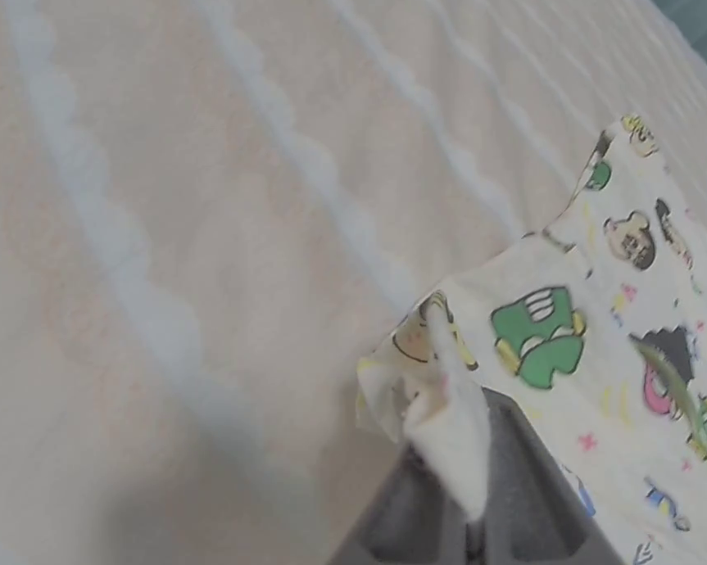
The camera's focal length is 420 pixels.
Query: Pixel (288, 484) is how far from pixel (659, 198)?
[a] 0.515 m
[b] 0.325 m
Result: [b]
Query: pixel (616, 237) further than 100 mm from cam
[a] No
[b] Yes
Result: [b]
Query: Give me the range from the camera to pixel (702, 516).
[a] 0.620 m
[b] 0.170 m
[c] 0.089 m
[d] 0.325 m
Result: [b]
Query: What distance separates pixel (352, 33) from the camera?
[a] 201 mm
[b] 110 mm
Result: [a]
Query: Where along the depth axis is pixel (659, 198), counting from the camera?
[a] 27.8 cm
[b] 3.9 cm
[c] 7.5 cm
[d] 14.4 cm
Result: [a]
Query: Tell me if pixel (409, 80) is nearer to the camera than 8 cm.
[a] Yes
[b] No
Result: [b]
